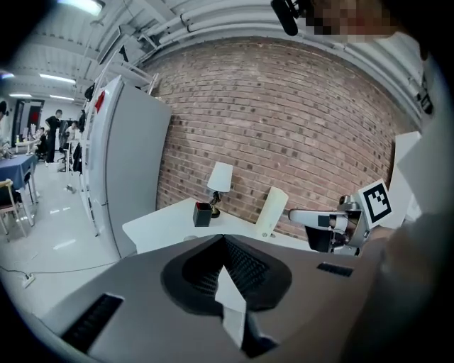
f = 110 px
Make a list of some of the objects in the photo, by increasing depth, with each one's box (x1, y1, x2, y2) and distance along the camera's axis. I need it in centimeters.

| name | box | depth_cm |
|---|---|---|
| black pen holder | [193, 202, 212, 227] | 57.5 |
| white table lamp | [207, 162, 233, 218] | 67.5 |

